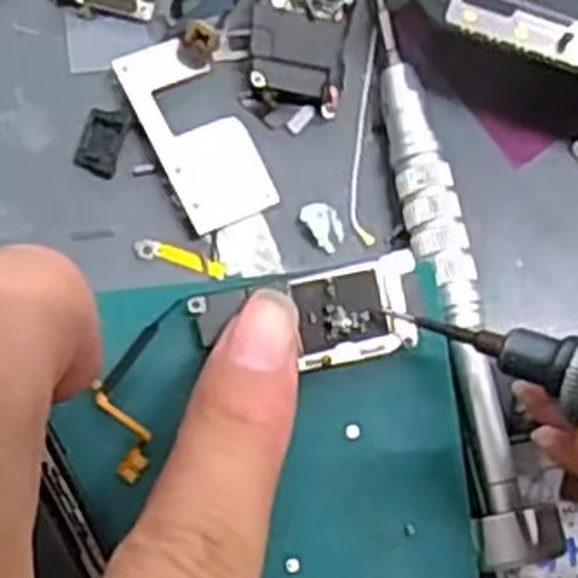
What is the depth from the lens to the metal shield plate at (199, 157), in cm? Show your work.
Opposite edges: (151, 45), (240, 222)
Real size parallel to the image plane ≈ 4.0 cm
Size in the image = sqrt((240 - 151)^2 + (222 - 45)^2) = 198 px
Focal length ≈ 1020 px
Depth = focal length * real size / size in the image = 1020 * 4.0 / 198 = 20.6 cm
